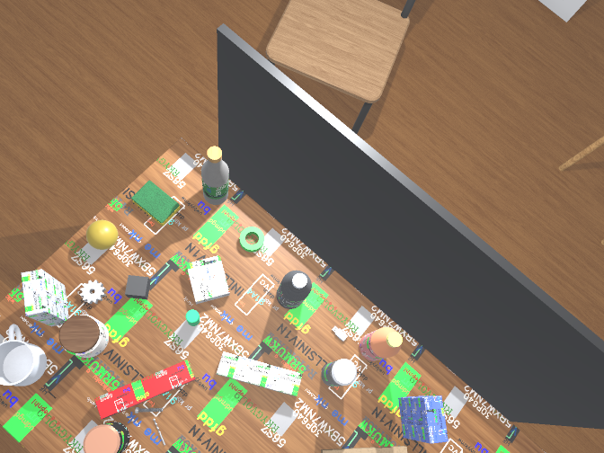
[INFO] the bottle at pixel (215, 177) camera range: 1.172m
[INFO] estimated 3D distance, point (370, 336) to the sponge at pixel (155, 203): 0.574m
[INFO] the bottle at pixel (215, 177) / the can at pixel (339, 373) distance: 0.484m
[INFO] straight-line distance the box at pixel (144, 389) to point (277, 322): 0.317m
[INFO] point-to-point distance point (447, 232)–point (248, 369): 0.512m
[INFO] depth at the can at pixel (339, 373): 1.108m
[INFO] the sponge at pixel (155, 203) camera range: 1.271m
